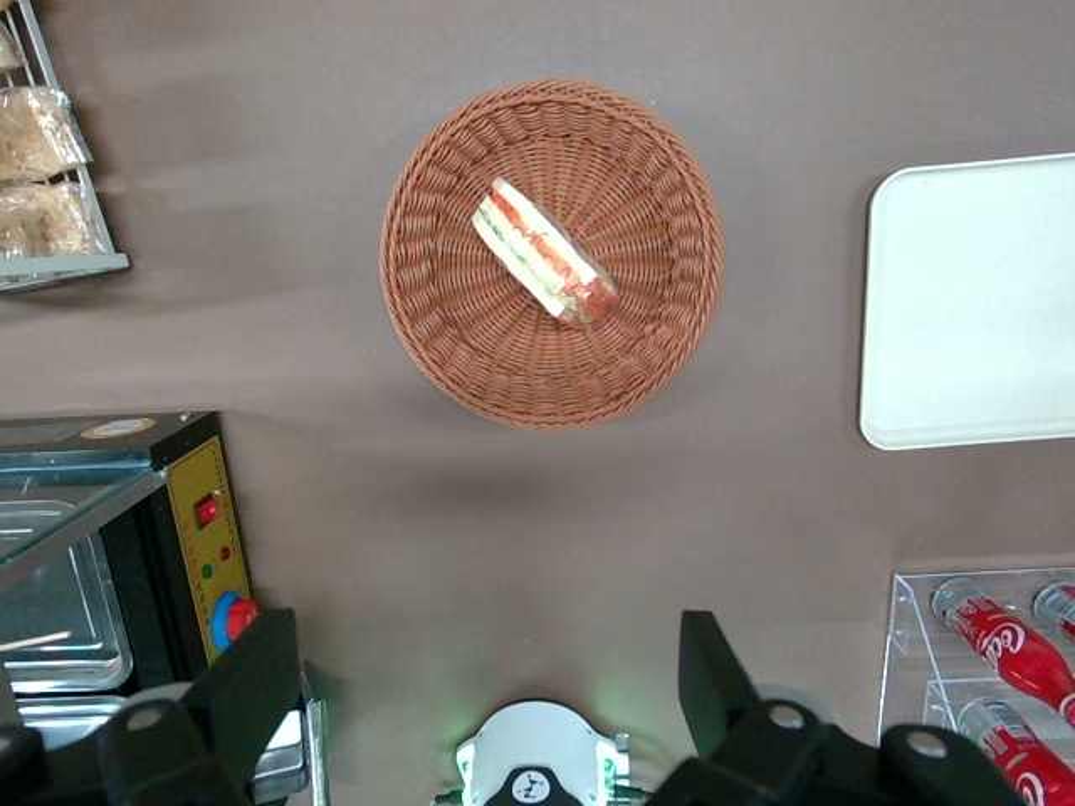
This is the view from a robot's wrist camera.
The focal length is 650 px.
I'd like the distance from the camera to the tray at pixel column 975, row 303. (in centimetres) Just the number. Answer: 60.9
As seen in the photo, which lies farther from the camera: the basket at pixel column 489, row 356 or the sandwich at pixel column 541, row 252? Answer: basket
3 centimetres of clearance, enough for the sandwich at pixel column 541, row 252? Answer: No.
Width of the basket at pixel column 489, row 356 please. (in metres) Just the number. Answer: 0.292
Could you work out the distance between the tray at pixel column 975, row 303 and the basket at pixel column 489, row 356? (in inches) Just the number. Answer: 18.1
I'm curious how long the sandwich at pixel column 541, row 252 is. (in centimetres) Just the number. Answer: 14.2
